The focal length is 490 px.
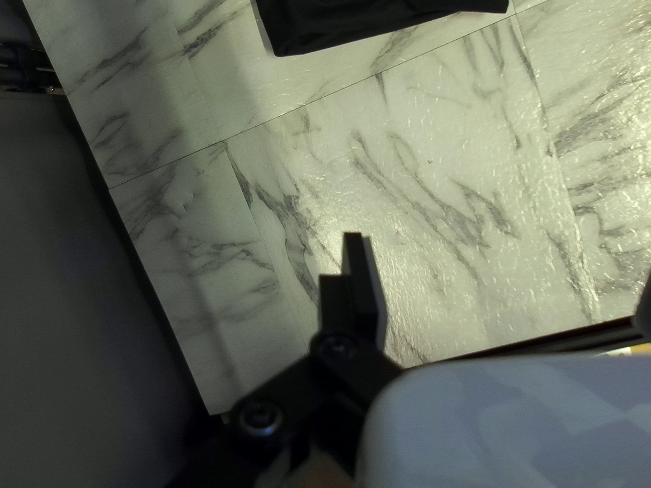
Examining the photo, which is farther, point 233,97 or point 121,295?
point 121,295

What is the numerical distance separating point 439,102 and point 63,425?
1.535ft

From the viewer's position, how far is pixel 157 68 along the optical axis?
51.8 centimetres

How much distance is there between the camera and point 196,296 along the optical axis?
0.577 m

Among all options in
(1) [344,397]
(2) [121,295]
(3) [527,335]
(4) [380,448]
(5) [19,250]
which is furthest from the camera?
(2) [121,295]

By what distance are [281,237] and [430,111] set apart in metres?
0.200

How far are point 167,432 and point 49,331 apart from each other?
0.631ft

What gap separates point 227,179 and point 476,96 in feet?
0.871

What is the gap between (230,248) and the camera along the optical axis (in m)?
0.554

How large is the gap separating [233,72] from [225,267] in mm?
213

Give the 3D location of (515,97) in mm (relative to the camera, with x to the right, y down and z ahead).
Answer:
(175, -135, 463)

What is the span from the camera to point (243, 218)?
54.2 cm

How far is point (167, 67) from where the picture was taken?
0.516 metres

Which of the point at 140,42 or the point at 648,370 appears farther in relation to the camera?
the point at 140,42

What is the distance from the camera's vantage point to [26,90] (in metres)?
0.531

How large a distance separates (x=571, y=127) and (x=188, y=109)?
1.243ft

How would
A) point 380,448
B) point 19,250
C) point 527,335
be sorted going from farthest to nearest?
point 527,335, point 19,250, point 380,448

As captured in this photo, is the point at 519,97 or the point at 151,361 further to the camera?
the point at 151,361

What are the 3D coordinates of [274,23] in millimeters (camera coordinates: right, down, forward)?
(-50, -216, 482)

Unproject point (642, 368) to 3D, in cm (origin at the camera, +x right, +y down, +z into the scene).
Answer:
(4.9, 1.9, 7.7)

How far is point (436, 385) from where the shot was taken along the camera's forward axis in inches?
2.92

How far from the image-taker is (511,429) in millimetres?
67

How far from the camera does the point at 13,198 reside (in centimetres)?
47.1
